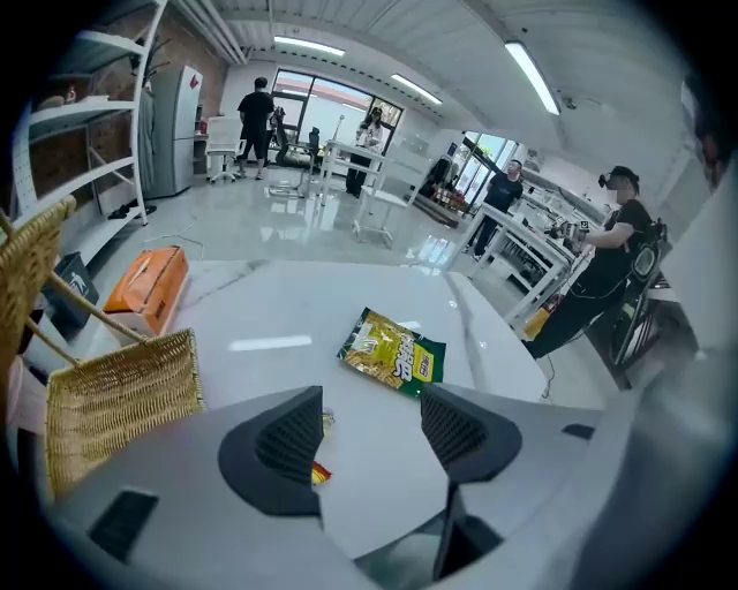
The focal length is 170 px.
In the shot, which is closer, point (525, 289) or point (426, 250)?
point (426, 250)

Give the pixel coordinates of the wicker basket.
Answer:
[117, 393]

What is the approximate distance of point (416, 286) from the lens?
18.44 inches

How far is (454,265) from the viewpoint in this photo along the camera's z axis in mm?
2002

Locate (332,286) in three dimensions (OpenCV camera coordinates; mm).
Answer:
(-84, -27, 356)

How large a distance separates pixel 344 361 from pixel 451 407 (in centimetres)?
20.3

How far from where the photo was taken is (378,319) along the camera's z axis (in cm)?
31.3

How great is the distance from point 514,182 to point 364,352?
2990 mm

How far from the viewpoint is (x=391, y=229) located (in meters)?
2.101

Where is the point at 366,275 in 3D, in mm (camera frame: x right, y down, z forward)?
(-17, -57, 420)

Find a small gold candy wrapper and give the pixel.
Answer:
[319,471]

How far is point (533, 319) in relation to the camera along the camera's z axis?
4.574ft

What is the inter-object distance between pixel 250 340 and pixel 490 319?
23.85 inches

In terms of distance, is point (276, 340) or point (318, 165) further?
point (318, 165)

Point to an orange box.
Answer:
(148,282)

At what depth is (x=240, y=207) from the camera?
134.6 centimetres

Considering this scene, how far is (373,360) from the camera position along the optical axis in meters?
0.255

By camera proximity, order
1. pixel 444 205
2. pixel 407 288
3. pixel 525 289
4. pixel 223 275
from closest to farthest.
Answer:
pixel 223 275 → pixel 407 288 → pixel 525 289 → pixel 444 205

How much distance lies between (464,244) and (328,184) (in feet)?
5.504

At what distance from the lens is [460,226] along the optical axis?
165.48 inches
